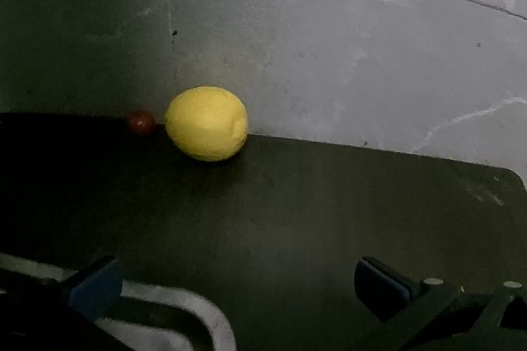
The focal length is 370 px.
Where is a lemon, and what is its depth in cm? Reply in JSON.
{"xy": [207, 123], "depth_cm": 22.1}
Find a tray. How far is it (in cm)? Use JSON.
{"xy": [186, 303], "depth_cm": 17.5}
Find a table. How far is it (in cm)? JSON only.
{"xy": [334, 204], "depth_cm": 23.6}
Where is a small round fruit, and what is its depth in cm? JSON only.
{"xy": [140, 122], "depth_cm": 27.3}
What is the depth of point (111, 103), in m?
0.280
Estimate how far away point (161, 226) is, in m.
0.225
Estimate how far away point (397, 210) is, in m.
0.232
